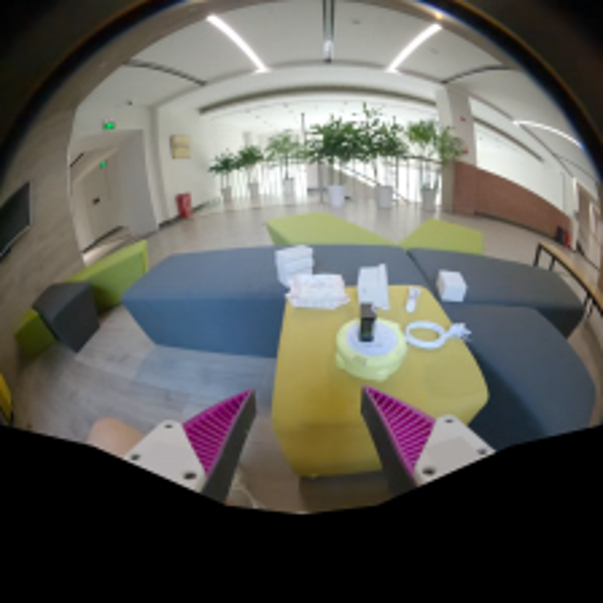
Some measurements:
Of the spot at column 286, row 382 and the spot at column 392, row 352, the spot at column 392, row 352 is higher.
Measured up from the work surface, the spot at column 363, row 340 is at 6 cm.
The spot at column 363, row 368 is 3 cm above the work surface.
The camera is 35 cm above the work surface.
